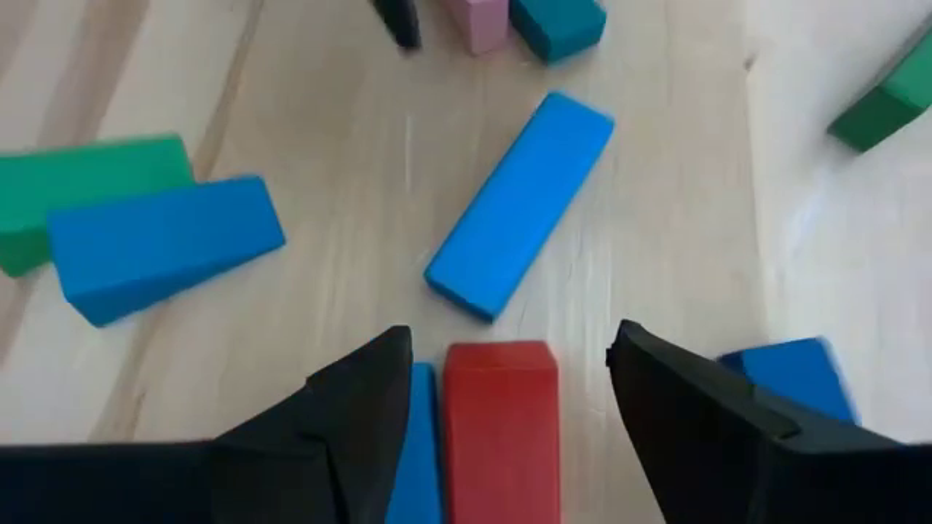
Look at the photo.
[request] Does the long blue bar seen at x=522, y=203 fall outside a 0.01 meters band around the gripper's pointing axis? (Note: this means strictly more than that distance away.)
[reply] Yes
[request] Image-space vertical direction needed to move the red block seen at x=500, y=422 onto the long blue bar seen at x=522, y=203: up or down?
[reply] Up
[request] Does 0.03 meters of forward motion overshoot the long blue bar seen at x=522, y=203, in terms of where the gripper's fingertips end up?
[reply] No
